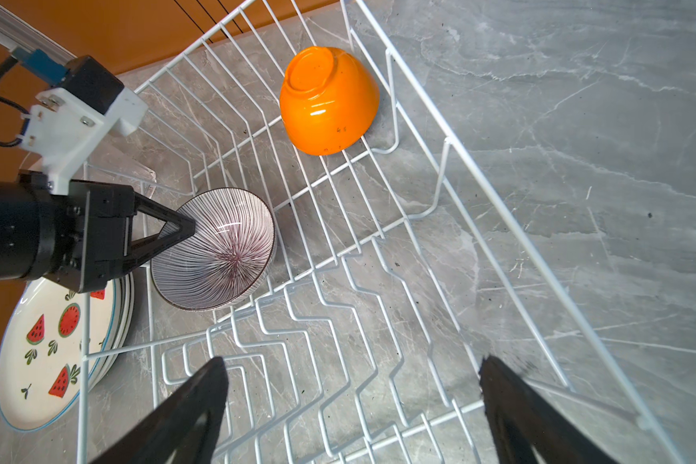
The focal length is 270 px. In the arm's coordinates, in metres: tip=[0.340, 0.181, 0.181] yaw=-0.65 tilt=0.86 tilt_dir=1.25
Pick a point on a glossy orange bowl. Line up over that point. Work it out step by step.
Glossy orange bowl: at (328, 95)
Spot straight below the gripper: (416, 335)
Gap right in the picture: about -0.057 m
Gap up in the picture: about 0.205 m
Picture right, in the arm's axes = (cos(yaw), sin(yaw)) = (cos(-0.65), sin(-0.65)) = (0.796, -0.605)
Picture up, in the arm's axes = (-sin(yaw), cos(yaw)) = (0.605, 0.796)
Move = gap right * picture right + gap up * picture up = -0.057 * (0.796, -0.605) + 0.205 * (0.605, 0.796) = (0.079, 0.198) m
Target = tip + move = (0.340, 0.181) + (0.079, 0.198) = (0.419, 0.379) m
Distance to move = sqrt(0.079^2 + 0.198^2) = 0.213 m
Lined up before moving (within 0.02 m)? 0.213 >= 0.02, so no
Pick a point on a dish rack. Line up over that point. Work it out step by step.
Dish rack: at (280, 336)
Spot straight below the gripper: (416, 335)
Gap right in the picture: about -0.142 m
Gap up in the picture: about -0.003 m
Picture right, in the arm's axes = (cos(yaw), sin(yaw)) = (cos(-0.65), sin(-0.65)) = (0.796, -0.605)
Picture up, in the arm's axes = (-sin(yaw), cos(yaw)) = (0.605, 0.796)
Move = gap right * picture right + gap up * picture up = -0.142 * (0.796, -0.605) + (-0.003) * (0.605, 0.796) = (-0.115, 0.084) m
Target = tip + move = (0.340, 0.181) + (-0.115, 0.084) = (0.225, 0.265) m
Distance to move = sqrt((-0.115)^2 + 0.084^2) = 0.142 m
Lined up before moving (within 0.02 m)? 0.142 >= 0.02, so no
